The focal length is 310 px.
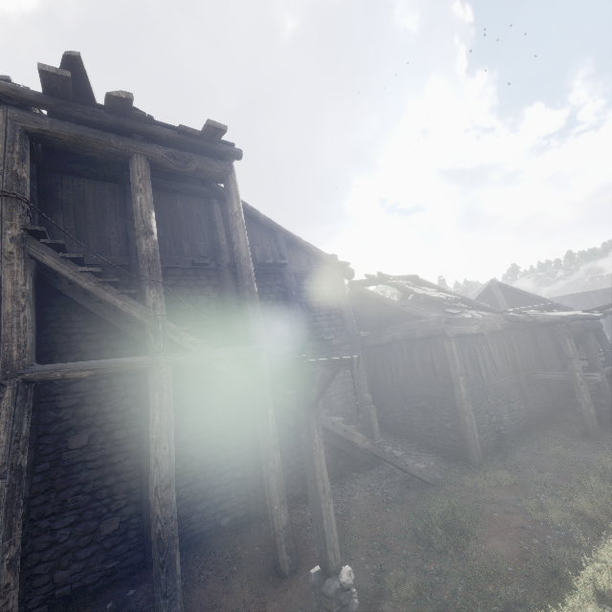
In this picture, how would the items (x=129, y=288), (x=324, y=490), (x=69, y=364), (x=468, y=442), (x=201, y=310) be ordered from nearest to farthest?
(x=324, y=490) → (x=69, y=364) → (x=129, y=288) → (x=201, y=310) → (x=468, y=442)

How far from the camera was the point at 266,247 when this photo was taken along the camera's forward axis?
1117 centimetres

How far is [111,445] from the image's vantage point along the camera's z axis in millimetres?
7406

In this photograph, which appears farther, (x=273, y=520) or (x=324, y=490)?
(x=273, y=520)

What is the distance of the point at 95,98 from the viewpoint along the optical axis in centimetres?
657

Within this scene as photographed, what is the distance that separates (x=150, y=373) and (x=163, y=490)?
7.30 feet

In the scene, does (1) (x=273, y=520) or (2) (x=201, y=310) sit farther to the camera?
(2) (x=201, y=310)

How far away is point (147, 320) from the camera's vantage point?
21.2 ft

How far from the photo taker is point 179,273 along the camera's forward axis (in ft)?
30.3

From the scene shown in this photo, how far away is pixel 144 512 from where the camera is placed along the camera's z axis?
7402 mm

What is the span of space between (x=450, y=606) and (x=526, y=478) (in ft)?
20.4

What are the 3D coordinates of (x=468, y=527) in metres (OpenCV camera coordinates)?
(4.00, 5.46, 7.55)

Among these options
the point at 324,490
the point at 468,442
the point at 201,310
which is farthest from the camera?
the point at 468,442

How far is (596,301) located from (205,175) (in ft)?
187

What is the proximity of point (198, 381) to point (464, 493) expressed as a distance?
28.7 feet

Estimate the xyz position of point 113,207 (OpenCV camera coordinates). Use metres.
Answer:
(-5.42, -2.76, 8.61)

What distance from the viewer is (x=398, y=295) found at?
34.7m

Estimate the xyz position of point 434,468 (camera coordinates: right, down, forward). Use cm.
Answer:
(461, 581, 1097)

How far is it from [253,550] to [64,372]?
6143mm

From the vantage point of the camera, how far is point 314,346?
1112 centimetres

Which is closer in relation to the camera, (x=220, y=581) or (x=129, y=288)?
(x=220, y=581)

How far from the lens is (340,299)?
12359 millimetres

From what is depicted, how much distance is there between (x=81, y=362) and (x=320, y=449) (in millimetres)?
4674
